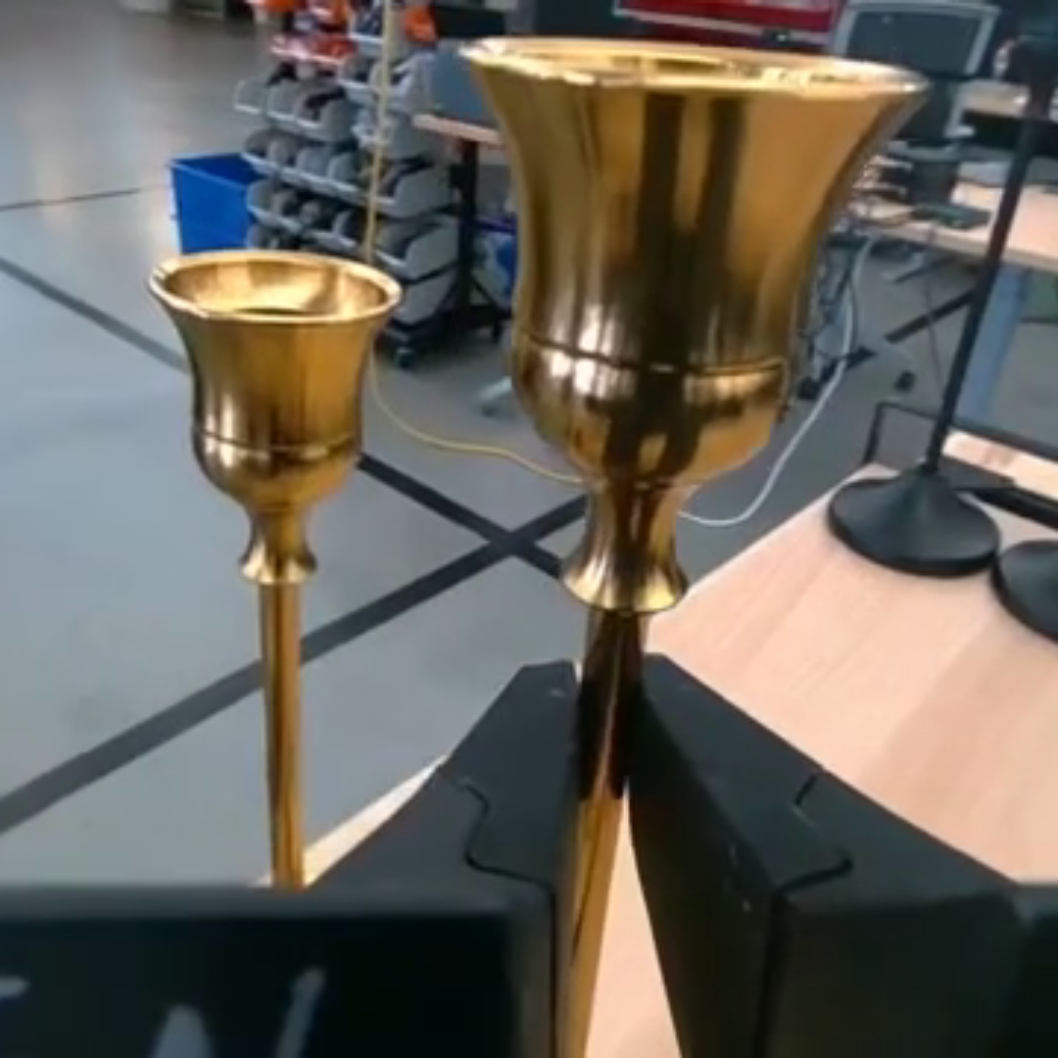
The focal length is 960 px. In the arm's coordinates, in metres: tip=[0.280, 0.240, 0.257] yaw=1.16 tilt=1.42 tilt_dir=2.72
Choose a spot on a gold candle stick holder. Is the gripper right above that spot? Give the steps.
Gold candle stick holder: at (292, 292)
Where the gripper would land: below the image
Gap right in the image ~ -0.042 m
Gap up in the image ~ 0.037 m
Image right, in the arm's axes = (cos(yaw), sin(yaw)) = (cos(1.16), sin(1.16)) = (0.399, 0.917)
Image up, in the arm's axes = (-sin(yaw), cos(yaw)) = (-0.917, 0.399)
Move = gap right * image right + gap up * image up = -0.042 * (0.399, 0.917) + 0.037 * (-0.917, 0.399) = (-0.051, -0.024) m
Target = tip + move = (0.280, 0.240) + (-0.051, -0.024) = (0.229, 0.216) m
Length of the move = sqrt((-0.051)**2 + (-0.024)**2) = 0.056 m
Lined up (within 0.02 m)? 0.056 >= 0.02, so no
